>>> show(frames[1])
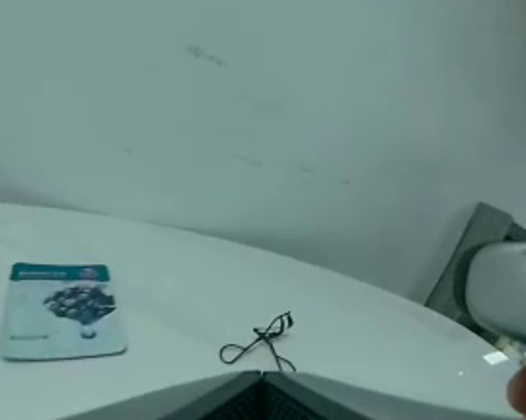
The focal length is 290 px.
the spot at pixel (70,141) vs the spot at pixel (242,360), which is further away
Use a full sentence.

Given the spot at pixel (70,141) and the spot at pixel (242,360), the farther one from the lens is the spot at pixel (70,141).

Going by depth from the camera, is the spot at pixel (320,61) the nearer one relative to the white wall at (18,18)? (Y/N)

N

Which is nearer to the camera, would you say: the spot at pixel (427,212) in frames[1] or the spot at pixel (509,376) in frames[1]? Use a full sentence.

Between the spot at pixel (427,212) in frames[1] and the spot at pixel (509,376) in frames[1], the one more in the foreground is the spot at pixel (509,376) in frames[1].

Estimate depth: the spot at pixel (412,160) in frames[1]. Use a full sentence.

From the lens, the spot at pixel (412,160) in frames[1] is about 680 mm away.

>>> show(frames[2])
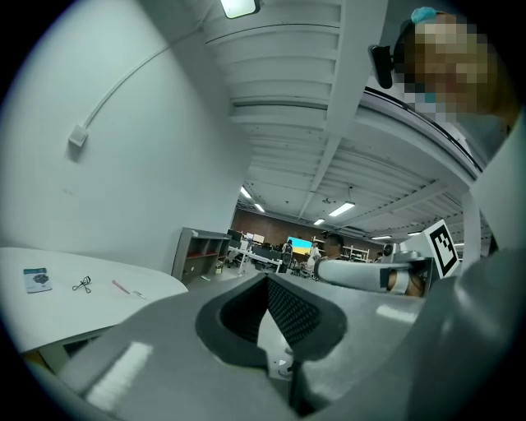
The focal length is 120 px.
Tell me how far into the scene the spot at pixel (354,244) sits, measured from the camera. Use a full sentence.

The camera sees the spot at pixel (354,244) at a depth of 3943 mm.

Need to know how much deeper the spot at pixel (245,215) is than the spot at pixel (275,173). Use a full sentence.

Subtracting the depth of the spot at pixel (275,173) from that of the spot at pixel (245,215) gives 1844 mm.

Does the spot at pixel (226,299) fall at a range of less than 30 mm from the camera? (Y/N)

N

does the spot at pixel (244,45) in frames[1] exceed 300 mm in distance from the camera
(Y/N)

Y

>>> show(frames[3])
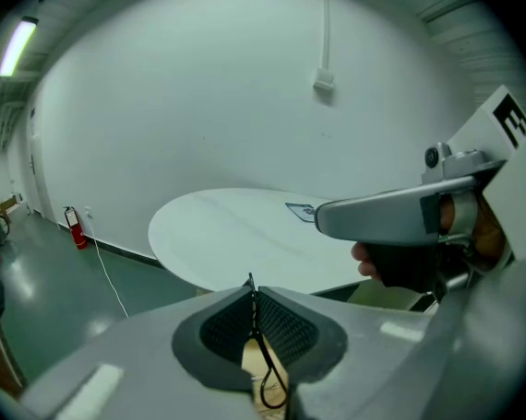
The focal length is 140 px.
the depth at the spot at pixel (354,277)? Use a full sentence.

Seen from the camera, the spot at pixel (354,277) lies at a depth of 210 mm.

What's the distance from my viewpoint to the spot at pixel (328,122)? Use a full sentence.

From the lens, the spot at pixel (328,122) is about 575 mm away.

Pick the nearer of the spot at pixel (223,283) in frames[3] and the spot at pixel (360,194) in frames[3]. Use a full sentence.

Of the spot at pixel (223,283) in frames[3] and the spot at pixel (360,194) in frames[3], the camera is closer to the spot at pixel (223,283) in frames[3].

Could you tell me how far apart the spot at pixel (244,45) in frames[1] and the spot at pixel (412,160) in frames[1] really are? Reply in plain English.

Straight-line distance, the spot at pixel (244,45) in frames[1] to the spot at pixel (412,160) in frames[1]: 478 mm.

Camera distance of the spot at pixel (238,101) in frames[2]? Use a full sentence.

The distance from the camera to the spot at pixel (238,101) in frames[2] is 1144 mm.

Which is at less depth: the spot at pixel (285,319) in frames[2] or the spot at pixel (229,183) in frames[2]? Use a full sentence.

Between the spot at pixel (285,319) in frames[2] and the spot at pixel (229,183) in frames[2], the lens is nearest to the spot at pixel (285,319) in frames[2].

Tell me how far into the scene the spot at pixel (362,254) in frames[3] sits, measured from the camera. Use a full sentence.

The spot at pixel (362,254) in frames[3] has a depth from the camera of 100 mm.

